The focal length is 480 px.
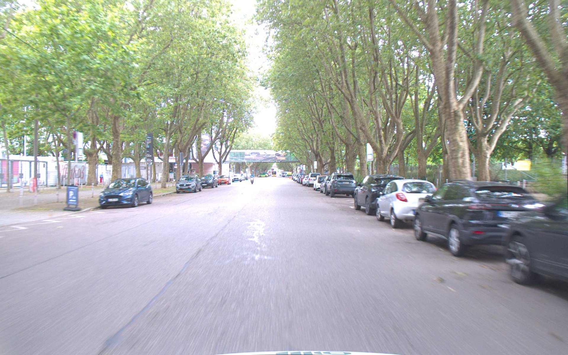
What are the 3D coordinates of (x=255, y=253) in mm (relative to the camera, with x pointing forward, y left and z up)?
(9496, 657, -1500)

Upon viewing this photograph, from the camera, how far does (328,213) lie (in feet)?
67.6

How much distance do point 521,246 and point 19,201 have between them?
27.4 m

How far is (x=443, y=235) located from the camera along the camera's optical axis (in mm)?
10771

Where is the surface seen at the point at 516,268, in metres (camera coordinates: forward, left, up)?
(7.49, -3.58, -1.40)

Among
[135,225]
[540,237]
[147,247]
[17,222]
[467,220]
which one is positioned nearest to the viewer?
[540,237]

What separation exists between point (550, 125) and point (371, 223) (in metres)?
38.0

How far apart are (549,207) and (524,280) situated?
1.31 meters

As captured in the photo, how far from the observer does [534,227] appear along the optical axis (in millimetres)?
6978

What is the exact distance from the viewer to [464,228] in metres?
9.51

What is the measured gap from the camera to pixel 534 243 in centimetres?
694

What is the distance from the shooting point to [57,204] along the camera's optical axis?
1000 inches

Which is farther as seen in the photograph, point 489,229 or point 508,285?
point 489,229

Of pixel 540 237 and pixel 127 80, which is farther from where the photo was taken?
pixel 127 80

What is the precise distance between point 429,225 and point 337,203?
15195 millimetres

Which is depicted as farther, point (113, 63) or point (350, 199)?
point (350, 199)

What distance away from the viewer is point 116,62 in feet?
73.2

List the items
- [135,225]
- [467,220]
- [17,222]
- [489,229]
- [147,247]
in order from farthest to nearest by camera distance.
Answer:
[17,222] > [135,225] > [147,247] > [467,220] > [489,229]

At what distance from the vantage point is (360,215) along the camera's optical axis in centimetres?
1970

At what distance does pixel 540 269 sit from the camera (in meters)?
6.83

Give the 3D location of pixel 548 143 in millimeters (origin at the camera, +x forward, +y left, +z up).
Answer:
(52174, -28396, 3194)

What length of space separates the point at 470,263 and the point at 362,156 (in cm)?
3145

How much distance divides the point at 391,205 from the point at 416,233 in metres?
3.29
